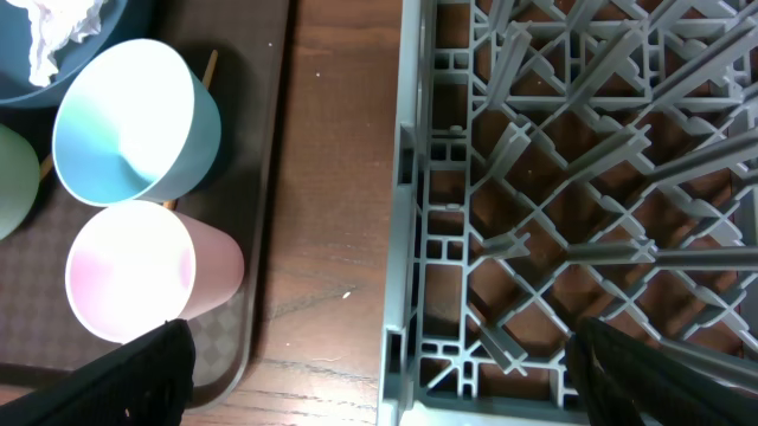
Input: How long is a straight line from the fingertips to the pinkish-white cup near (156, 265)? (Unit: cm)
Output: 22
Input: How far ahead of your fingertips is the mint-green bowl near (19, 163), counting only the way the gripper faces? (Unit: cm)
Output: 21
Input: How far to the left or right of where the gripper is pointing is the tissue near (64, 19)? (Unit: cm) Use signs: + is right.
Output: -25
Input: Please tell me how far I should go up or down in the end effector's frame to center on the tissue near (64, 19). (Unit: cm) Use signs: + is up.
Output: +8
Input: How far must I push the gripper forward so the fingertips line up with the tissue near (64, 19)? (Unit: cm)
Output: 27
Input: Is the mint-green bowl near (19, 163) leftward or rightward of the gripper?
Output: left
